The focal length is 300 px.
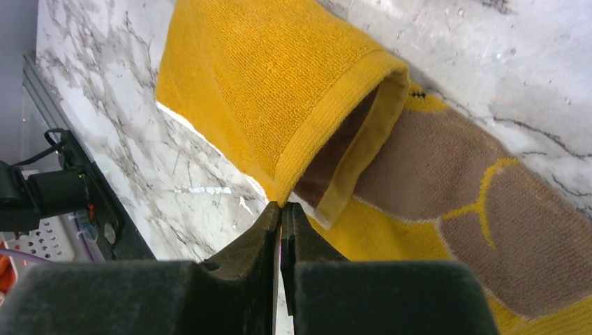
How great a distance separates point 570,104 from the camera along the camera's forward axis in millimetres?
125

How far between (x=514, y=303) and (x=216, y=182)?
0.735 feet

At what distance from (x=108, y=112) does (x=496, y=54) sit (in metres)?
0.406

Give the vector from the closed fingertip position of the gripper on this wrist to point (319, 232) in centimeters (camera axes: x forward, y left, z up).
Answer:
(5.4, -2.1, -2.4)

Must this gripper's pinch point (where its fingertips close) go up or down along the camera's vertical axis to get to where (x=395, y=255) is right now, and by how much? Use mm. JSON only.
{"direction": "down", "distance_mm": 30}

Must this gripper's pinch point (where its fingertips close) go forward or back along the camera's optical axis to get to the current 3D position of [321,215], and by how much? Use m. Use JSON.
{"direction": "forward", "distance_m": 0.048}

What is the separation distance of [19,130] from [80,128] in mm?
300

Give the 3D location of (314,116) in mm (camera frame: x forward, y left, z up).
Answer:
(129, -7, 23)

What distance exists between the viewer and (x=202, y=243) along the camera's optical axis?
30.1 centimetres

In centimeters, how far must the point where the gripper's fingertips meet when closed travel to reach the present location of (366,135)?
6.1

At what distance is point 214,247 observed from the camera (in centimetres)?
29.1

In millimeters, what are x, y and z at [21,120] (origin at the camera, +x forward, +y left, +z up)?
(596, 552, 98)

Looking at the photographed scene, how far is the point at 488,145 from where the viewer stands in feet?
0.451

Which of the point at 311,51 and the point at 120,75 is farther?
the point at 120,75

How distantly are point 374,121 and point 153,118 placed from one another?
249 mm

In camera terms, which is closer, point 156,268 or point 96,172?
point 156,268

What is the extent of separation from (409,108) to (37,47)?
2.009 ft

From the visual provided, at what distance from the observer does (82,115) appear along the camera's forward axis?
1.401 feet

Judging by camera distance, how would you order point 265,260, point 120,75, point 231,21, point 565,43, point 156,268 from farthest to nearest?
1. point 120,75
2. point 231,21
3. point 565,43
4. point 265,260
5. point 156,268

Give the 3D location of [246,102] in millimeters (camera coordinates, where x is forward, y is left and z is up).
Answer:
(155, 27, 35)

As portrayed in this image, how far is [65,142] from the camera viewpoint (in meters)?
0.442

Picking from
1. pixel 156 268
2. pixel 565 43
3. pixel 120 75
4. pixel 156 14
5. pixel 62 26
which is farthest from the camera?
pixel 62 26

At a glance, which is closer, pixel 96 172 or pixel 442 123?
pixel 442 123

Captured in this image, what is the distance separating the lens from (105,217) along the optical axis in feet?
1.374

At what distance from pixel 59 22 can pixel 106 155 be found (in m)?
0.204

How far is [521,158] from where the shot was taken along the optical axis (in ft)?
0.452

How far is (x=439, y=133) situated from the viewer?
14.7cm
